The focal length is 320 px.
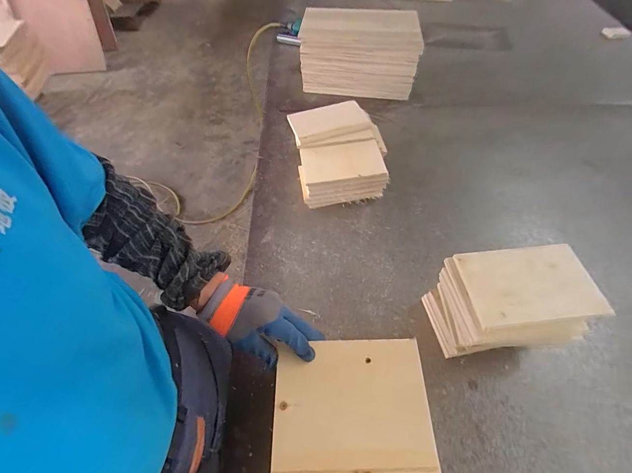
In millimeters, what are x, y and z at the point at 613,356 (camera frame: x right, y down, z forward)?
(540, 217, 574)

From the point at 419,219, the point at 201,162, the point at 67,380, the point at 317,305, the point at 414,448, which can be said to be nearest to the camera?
the point at 67,380

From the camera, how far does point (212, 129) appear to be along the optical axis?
218.6 centimetres

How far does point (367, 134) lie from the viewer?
2.464ft

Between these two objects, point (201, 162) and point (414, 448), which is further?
point (201, 162)

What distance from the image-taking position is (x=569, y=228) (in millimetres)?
724

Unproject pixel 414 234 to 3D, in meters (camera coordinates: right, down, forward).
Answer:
(0.226, -0.004, 0.723)

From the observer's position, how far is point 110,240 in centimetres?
40.6

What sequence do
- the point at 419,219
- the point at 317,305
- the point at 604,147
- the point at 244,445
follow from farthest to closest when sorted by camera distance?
the point at 604,147, the point at 419,219, the point at 317,305, the point at 244,445

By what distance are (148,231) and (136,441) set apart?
0.243 metres

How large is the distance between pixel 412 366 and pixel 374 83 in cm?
87.6

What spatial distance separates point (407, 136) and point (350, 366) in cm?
73.4

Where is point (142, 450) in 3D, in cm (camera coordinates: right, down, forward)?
(-15.2, 18.7, 27.7)

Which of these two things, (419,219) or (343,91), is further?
(343,91)

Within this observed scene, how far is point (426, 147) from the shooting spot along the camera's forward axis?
3.088 feet

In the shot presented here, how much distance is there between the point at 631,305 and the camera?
0.625m

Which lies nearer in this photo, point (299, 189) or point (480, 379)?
point (480, 379)

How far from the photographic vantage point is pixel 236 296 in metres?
0.451

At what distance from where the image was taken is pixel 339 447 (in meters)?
0.394

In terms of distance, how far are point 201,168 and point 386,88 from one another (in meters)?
1.393

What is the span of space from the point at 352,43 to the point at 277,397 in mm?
917

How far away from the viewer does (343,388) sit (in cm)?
43.2

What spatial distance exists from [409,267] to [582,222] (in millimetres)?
431
